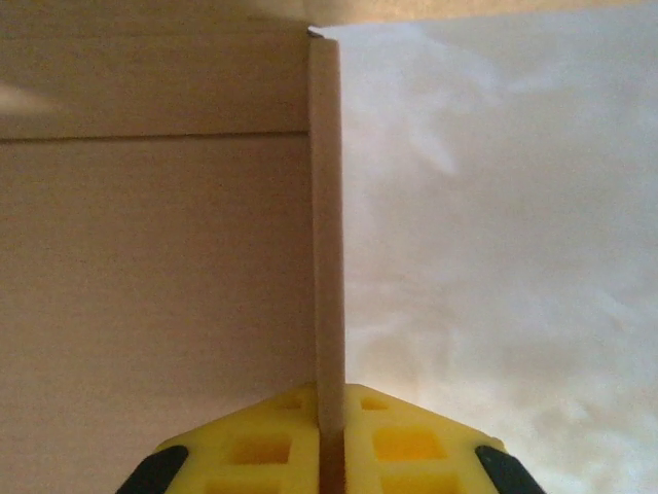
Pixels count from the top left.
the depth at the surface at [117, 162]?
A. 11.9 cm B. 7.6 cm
A. 11.9 cm
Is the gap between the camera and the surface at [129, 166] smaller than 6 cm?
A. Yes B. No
B. No
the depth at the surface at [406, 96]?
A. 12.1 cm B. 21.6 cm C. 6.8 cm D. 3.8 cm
A. 12.1 cm
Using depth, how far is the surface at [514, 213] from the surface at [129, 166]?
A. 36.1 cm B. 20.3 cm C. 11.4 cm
C. 11.4 cm
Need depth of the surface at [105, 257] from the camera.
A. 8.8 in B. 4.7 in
B. 4.7 in
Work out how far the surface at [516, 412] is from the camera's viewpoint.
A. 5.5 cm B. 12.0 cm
B. 12.0 cm
